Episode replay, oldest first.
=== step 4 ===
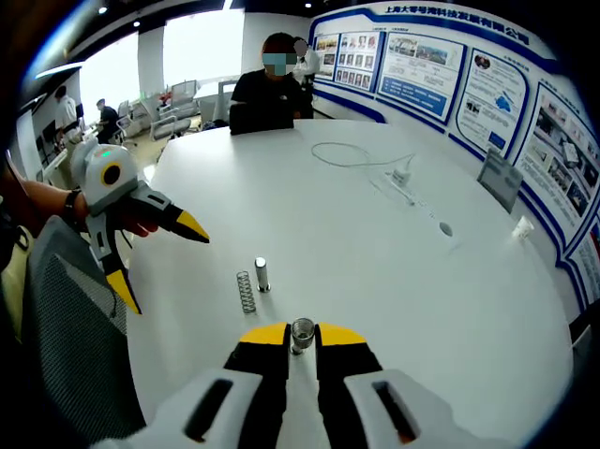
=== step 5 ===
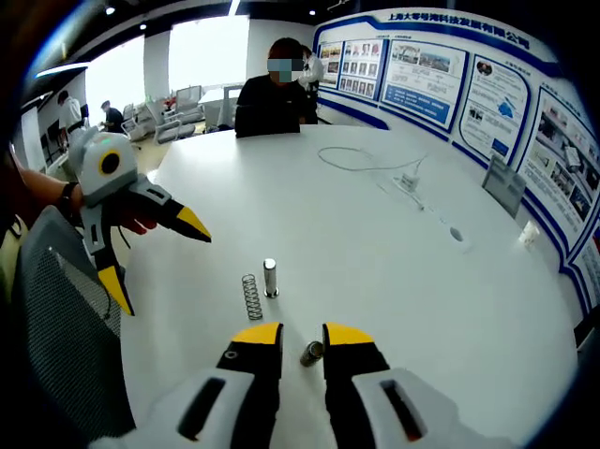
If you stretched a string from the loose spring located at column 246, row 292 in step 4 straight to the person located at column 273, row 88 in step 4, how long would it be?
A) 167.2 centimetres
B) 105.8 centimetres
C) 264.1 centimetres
B
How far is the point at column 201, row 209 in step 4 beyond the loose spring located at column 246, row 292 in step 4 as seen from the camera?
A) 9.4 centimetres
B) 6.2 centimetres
A
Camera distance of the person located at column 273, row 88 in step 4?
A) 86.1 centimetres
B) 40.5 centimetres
A
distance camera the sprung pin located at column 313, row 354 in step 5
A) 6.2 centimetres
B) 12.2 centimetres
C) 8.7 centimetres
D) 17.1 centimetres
B
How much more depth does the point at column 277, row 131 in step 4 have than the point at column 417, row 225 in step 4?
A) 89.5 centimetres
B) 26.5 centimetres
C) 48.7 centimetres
B
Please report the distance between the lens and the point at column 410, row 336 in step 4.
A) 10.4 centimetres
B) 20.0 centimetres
B
